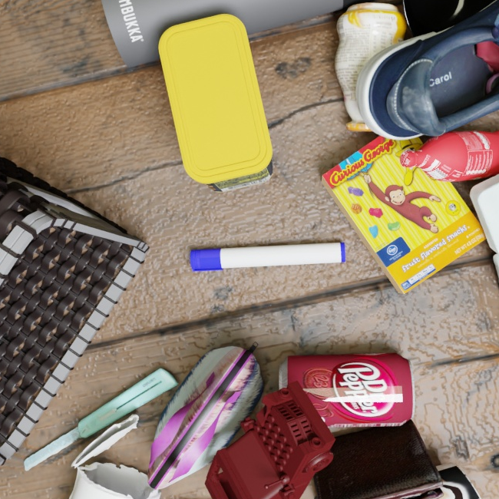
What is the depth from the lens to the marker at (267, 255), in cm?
65.0
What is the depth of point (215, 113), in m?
0.579
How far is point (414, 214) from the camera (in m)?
0.613
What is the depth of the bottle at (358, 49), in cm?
62.9
